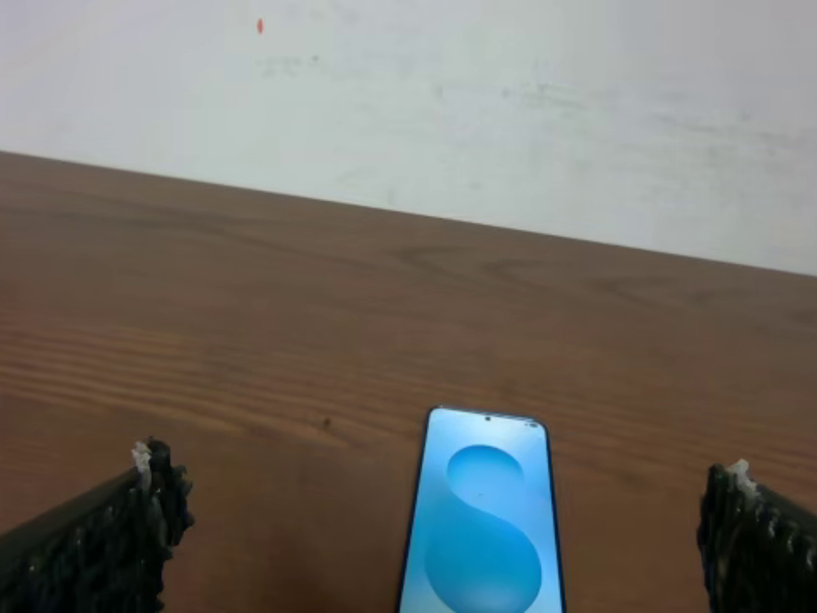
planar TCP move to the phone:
Right by 1.8 centimeters, then down by 14.8 centimeters.
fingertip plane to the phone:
11.8 centimeters.
